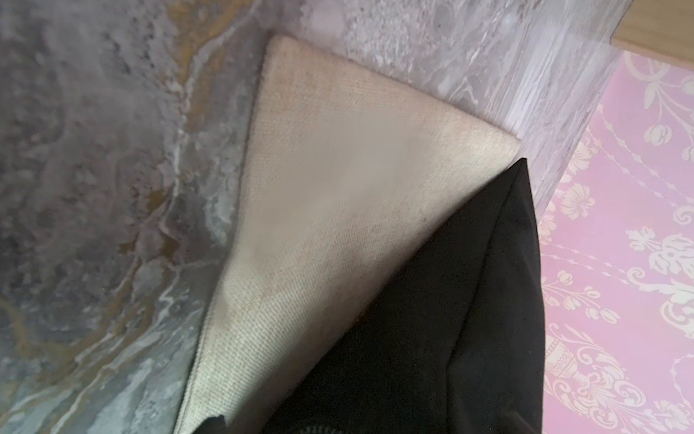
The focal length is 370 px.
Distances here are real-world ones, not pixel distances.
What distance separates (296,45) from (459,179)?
143mm

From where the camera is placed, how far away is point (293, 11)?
0.300ft

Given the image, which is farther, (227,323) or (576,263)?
(576,263)

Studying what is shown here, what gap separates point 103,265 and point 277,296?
6.5cm

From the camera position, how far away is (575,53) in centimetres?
25.6

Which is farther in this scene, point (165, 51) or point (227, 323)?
point (227, 323)

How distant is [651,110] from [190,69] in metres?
0.492

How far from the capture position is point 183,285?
4.33 inches

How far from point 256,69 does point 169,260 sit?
0.175 ft

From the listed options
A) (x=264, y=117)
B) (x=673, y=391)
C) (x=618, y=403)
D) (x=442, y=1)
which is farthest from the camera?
(x=618, y=403)

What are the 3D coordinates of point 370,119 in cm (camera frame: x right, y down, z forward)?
(0.8, -3.2, 13.0)

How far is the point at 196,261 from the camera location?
0.357 ft

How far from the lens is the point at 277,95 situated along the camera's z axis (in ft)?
0.324

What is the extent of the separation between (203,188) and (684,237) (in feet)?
1.776

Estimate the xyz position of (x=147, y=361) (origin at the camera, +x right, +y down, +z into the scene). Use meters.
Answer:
(-0.061, 0.042, 0.115)

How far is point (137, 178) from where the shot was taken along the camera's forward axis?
85 millimetres

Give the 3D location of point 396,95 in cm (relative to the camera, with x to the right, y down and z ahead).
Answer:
(1.8, -4.1, 13.3)

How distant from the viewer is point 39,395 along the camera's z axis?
9.5 cm

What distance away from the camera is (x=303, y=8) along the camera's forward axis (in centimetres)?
9.3

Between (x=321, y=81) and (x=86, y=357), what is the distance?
9.4 cm

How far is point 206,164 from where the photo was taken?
0.096 metres

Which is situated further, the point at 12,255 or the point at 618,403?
the point at 618,403

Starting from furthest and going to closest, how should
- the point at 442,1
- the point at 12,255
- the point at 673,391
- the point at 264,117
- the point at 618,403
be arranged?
the point at 618,403, the point at 673,391, the point at 442,1, the point at 264,117, the point at 12,255
